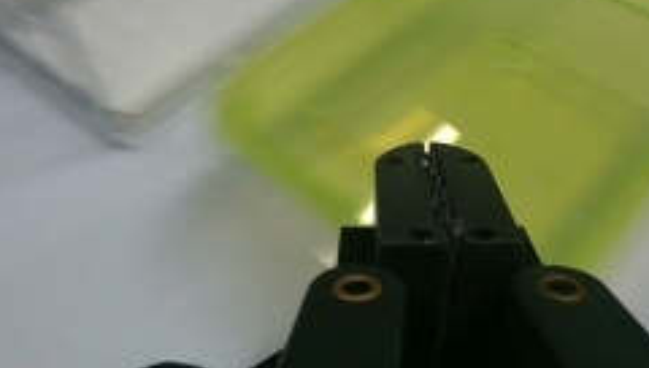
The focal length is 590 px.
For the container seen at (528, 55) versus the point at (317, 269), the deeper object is the container seen at (528, 55).
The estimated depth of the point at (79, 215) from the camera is 21 cm.
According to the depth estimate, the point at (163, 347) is 17 cm from the camera.
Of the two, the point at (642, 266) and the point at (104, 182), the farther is the point at (104, 182).
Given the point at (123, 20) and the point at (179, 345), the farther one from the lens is the point at (123, 20).
